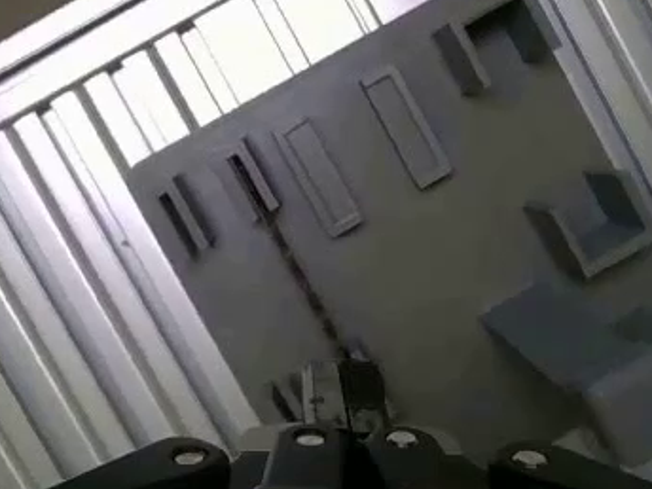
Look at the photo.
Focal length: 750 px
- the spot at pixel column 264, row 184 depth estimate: 33.2 cm
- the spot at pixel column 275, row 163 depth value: 34.9 cm
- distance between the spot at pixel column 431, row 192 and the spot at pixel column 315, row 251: 6.1 cm
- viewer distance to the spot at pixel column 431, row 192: 35.7 cm
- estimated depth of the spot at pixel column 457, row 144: 35.5 cm
